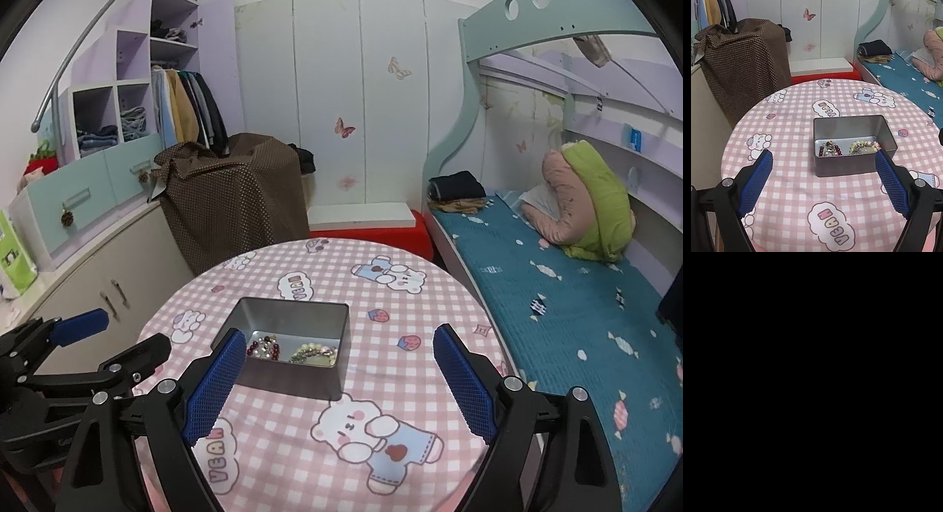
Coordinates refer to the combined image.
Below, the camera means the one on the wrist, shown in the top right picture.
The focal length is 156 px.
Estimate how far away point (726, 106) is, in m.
0.971
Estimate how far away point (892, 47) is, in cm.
168.6
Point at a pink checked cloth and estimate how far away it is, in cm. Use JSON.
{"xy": [784, 133], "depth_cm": 36.7}
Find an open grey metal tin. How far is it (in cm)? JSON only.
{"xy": [851, 166], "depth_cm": 25.7}
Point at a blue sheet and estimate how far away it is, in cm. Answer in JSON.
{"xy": [937, 92], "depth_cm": 106.5}
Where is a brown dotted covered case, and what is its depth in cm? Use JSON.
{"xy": [744, 62], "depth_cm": 79.5}
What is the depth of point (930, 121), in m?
0.387
